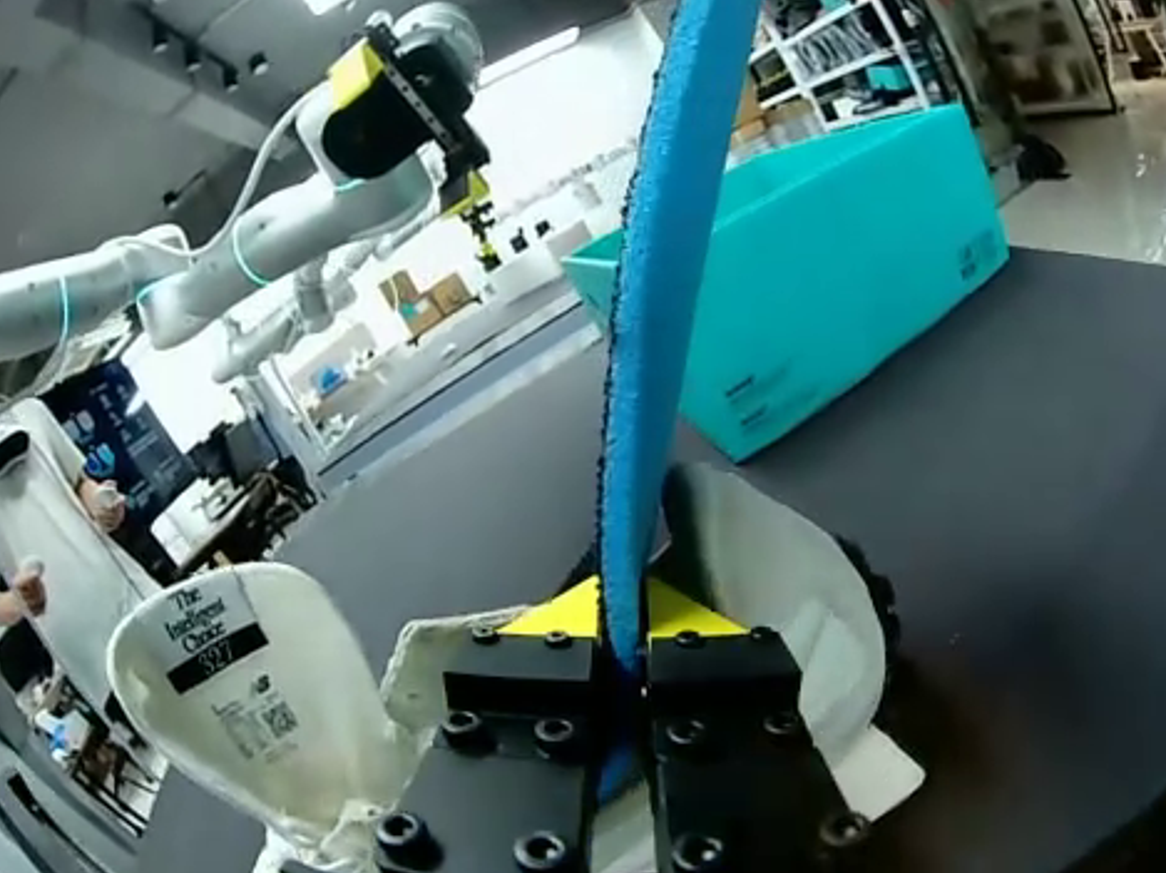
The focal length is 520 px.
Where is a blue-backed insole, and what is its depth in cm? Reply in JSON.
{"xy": [672, 205], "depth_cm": 7.0}
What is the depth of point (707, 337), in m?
0.296
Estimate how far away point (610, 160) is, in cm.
377.5
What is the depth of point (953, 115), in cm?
29.7
